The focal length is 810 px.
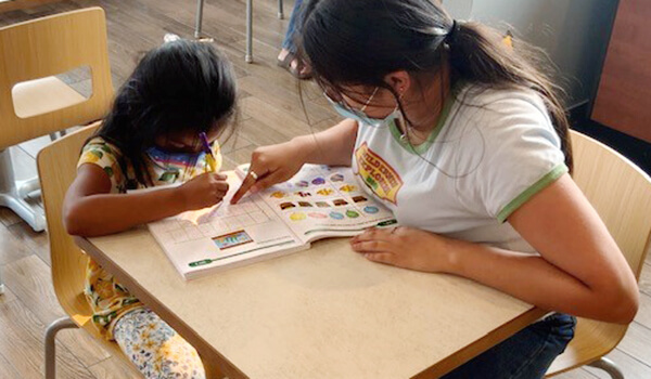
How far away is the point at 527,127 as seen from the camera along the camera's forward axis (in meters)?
1.07

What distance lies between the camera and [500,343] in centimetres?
123

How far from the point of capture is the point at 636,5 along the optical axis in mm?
2740

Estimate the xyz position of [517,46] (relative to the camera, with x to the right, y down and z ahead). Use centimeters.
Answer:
(32, -24, 136)

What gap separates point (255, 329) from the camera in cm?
98

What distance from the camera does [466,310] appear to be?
1.04 meters

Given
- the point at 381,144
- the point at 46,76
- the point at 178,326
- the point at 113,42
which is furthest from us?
the point at 113,42

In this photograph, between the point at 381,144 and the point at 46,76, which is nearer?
the point at 381,144

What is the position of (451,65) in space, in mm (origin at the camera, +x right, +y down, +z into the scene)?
(181, -178, 1159)

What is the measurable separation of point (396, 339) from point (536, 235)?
0.75 feet

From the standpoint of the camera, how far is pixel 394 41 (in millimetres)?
1049

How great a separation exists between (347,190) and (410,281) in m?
0.29

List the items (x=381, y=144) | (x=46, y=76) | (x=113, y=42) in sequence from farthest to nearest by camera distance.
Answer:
(x=113, y=42), (x=46, y=76), (x=381, y=144)

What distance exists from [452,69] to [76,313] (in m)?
0.78

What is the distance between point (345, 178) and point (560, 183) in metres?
0.45

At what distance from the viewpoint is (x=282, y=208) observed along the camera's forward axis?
4.16 feet

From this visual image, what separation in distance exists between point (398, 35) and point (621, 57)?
6.75 feet

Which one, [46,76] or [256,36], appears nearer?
[46,76]

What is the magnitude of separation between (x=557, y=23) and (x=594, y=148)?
1689 millimetres

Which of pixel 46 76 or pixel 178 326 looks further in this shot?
pixel 46 76

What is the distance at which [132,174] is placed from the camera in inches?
54.1

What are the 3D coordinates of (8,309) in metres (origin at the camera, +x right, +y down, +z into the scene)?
(-0.83, 0.31, 2.11)

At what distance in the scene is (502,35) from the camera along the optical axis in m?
1.23
